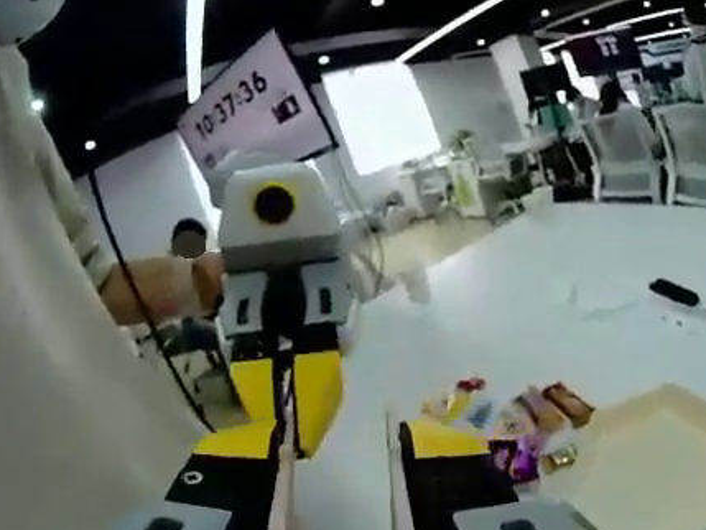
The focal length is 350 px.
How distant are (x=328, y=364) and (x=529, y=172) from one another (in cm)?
426.3

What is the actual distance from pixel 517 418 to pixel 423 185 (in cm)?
471.7

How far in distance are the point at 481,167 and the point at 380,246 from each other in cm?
157.9

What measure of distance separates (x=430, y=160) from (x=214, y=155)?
4.226 m

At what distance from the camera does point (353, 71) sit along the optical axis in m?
4.845

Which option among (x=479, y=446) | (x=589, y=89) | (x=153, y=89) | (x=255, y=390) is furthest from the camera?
(x=589, y=89)

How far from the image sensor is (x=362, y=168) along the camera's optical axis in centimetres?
506.8

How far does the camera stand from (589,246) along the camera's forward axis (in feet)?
2.405

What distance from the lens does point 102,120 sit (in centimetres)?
301.1

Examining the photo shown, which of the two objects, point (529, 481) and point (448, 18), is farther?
point (448, 18)

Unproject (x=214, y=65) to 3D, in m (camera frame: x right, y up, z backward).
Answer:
(-1.545, 2.264, -3.245)

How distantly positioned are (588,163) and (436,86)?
9.332 feet

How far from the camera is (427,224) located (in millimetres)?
4659

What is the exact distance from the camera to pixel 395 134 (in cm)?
515.9

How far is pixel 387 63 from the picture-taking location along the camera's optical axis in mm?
4996

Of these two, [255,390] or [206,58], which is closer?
[255,390]

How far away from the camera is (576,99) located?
3136 mm

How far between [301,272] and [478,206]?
411.7 cm

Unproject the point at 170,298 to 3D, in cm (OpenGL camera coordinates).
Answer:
(-17.9, -3.4, -30.8)

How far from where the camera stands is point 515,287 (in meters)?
0.711

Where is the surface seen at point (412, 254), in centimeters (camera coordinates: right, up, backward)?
(63.4, 11.3, -369.6)

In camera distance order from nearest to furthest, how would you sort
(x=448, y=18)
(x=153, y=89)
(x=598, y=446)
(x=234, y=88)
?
1. (x=598, y=446)
2. (x=234, y=88)
3. (x=153, y=89)
4. (x=448, y=18)
